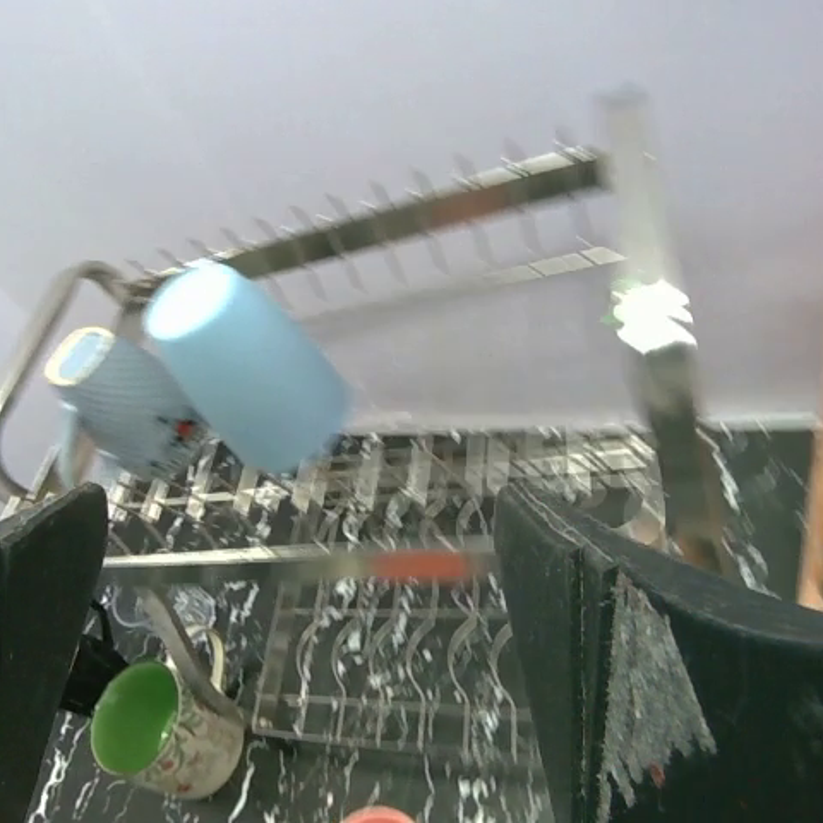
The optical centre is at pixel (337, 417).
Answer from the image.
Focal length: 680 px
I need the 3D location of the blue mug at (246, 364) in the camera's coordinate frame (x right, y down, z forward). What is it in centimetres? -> (-4.5, -2.7, 33.6)
